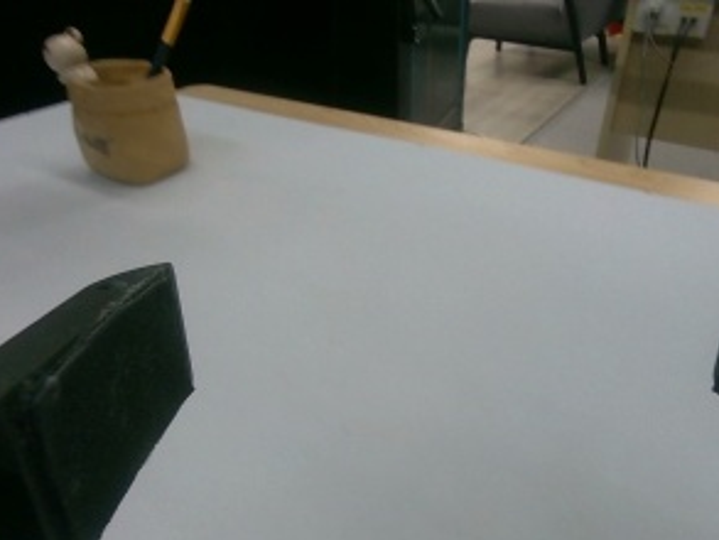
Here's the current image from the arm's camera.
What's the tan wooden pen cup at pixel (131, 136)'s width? 0.077 metres, roughly.
